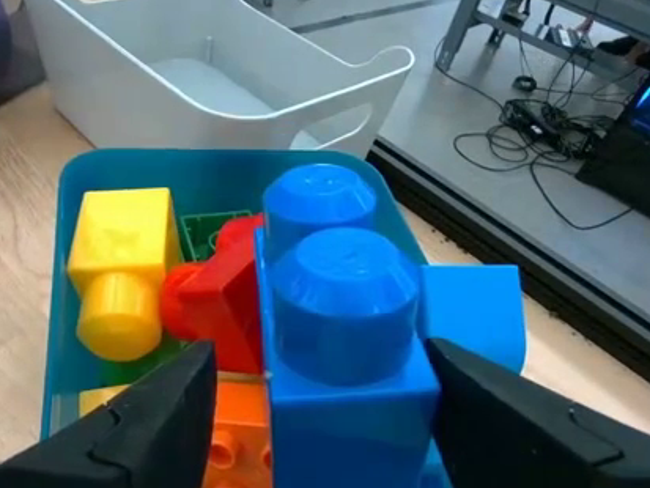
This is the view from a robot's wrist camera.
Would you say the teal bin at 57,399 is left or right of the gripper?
left
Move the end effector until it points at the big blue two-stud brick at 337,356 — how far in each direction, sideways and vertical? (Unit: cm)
right 0.1; up 1.2
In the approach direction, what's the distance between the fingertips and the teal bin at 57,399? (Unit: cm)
2.1
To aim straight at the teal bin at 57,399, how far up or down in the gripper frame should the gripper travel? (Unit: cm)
down 2.5
